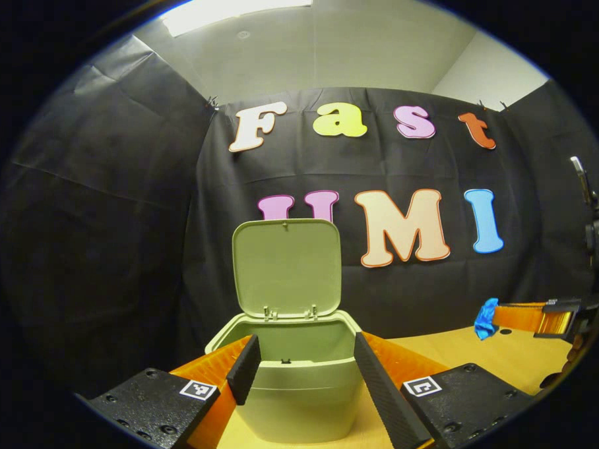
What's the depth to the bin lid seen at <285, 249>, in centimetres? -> 36.1 cm
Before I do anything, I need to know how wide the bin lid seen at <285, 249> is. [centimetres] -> 19.3 cm
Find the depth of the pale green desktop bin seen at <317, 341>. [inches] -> 14.2 in
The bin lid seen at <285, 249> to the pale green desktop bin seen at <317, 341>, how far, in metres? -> 0.211 m
